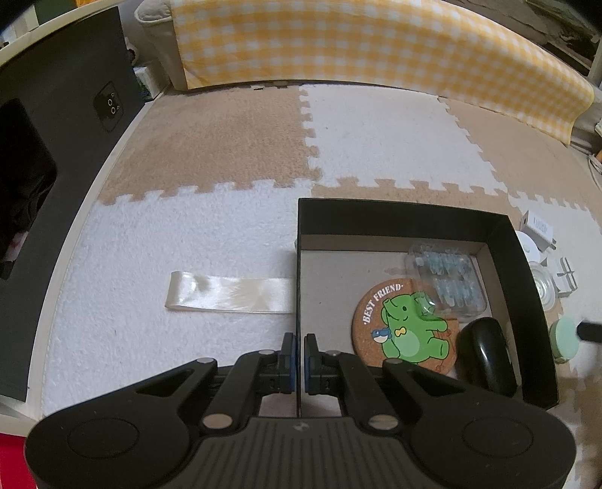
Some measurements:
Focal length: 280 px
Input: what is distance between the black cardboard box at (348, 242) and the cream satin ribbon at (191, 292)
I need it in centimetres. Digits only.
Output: 14.6
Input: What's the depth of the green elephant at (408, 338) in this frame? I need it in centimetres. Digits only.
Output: 21.2
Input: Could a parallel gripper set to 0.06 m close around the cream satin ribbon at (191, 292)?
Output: Yes
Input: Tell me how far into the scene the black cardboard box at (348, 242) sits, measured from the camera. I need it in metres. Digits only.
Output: 0.247
